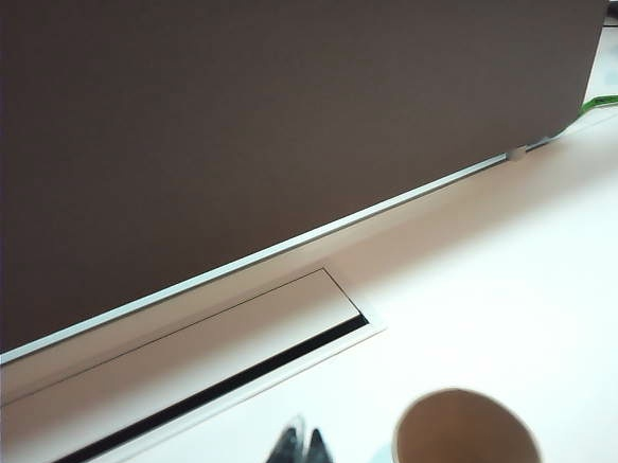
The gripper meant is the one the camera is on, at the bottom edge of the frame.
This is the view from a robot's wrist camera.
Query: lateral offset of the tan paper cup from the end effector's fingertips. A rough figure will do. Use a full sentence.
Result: Measured sideways from the fingers, the position of the tan paper cup is 7 cm to the right.
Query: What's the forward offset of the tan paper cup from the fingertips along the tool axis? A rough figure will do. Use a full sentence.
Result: In the pointing direction, the distance still to close between the jaws and the tan paper cup is 14 cm.
